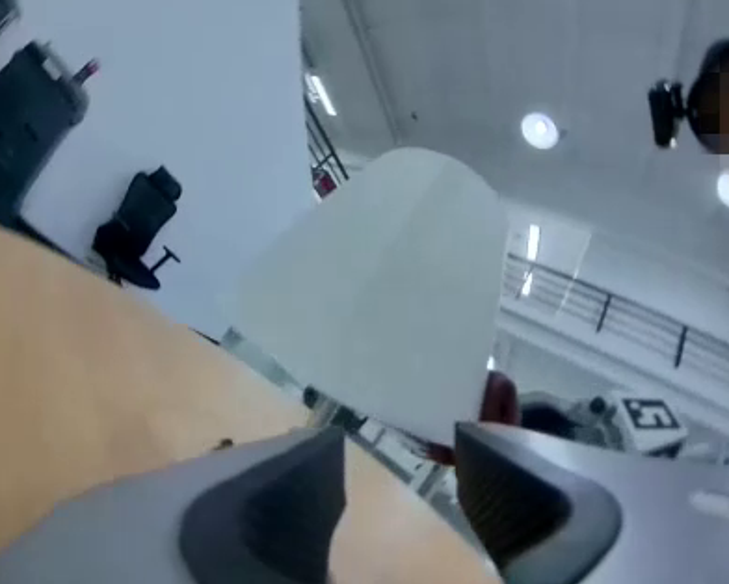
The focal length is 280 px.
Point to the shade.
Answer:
[382, 294]

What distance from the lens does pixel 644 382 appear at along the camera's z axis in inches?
92.65

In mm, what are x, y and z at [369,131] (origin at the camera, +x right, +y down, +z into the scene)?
(62, -4120, 6590)

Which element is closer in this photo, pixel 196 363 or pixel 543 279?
pixel 196 363

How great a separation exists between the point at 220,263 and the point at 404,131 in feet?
17.35

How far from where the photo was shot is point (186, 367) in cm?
48.2

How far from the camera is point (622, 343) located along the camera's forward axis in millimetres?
2882

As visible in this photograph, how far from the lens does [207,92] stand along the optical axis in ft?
6.27

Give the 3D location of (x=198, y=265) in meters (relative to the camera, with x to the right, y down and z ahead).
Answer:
(-1.637, -0.262, 2.568)

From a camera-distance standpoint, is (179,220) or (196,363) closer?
(196,363)

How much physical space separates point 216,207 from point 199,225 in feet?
0.77

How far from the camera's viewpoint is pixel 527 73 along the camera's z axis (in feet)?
10.70

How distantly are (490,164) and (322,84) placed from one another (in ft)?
14.31

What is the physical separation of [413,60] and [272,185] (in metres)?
4.02

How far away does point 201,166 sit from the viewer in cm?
220.1

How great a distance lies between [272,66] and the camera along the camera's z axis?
217.6 cm

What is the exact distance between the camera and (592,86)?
2.71 meters

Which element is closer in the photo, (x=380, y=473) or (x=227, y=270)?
(x=380, y=473)
